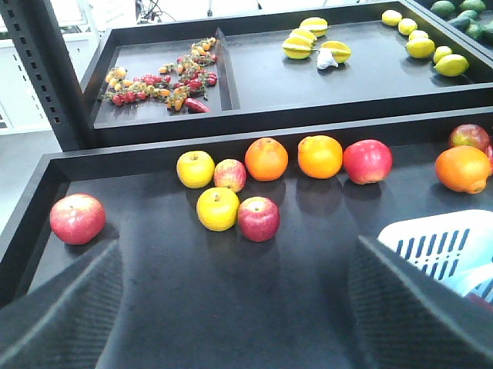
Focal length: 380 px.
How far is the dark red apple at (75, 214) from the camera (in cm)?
66.9
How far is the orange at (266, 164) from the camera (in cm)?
76.9
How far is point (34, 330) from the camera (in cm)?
7.1
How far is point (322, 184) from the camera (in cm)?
79.5
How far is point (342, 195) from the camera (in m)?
0.766
